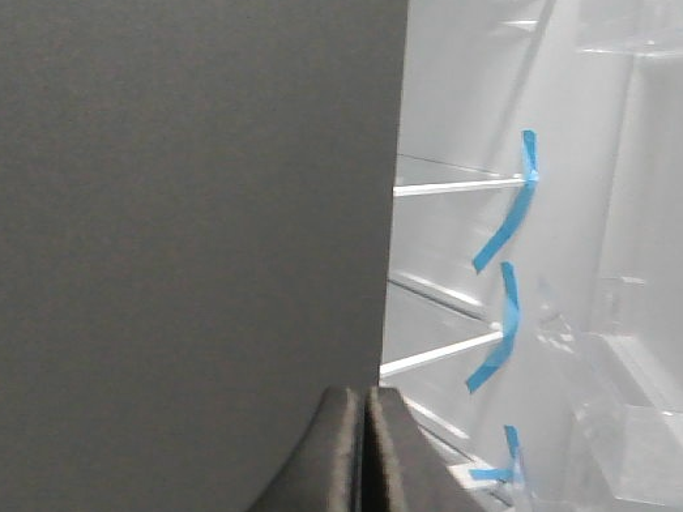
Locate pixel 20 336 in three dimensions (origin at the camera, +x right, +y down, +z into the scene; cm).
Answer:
(-15.0, 3.7, 30.9)

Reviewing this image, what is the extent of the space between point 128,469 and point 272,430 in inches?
3.45

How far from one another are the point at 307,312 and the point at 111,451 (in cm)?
13.2

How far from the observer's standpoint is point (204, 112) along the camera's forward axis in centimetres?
32.9

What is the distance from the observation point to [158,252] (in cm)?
33.7

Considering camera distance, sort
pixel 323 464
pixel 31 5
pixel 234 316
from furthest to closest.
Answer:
pixel 234 316 > pixel 31 5 > pixel 323 464

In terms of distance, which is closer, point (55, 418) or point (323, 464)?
point (323, 464)

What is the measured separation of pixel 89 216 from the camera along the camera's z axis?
310 mm

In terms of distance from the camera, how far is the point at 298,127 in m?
0.361

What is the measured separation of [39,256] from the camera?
0.302 metres

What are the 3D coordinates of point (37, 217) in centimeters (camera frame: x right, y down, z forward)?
(-13.7, -1.7, 29.7)

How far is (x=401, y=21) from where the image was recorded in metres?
0.373

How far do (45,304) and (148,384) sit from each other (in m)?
0.072

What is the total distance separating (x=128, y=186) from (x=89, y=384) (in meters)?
0.104

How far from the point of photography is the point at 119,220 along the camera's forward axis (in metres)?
0.319

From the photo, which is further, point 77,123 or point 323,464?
point 77,123

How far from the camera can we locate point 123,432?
354 mm

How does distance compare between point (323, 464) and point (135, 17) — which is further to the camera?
point (135, 17)

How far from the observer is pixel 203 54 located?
1.048 feet

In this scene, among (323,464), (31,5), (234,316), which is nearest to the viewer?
(323,464)

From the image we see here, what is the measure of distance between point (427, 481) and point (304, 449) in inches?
0.69

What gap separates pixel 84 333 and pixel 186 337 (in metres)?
0.054

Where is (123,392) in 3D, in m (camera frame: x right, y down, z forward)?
(-0.115, 0.072, 0.347)
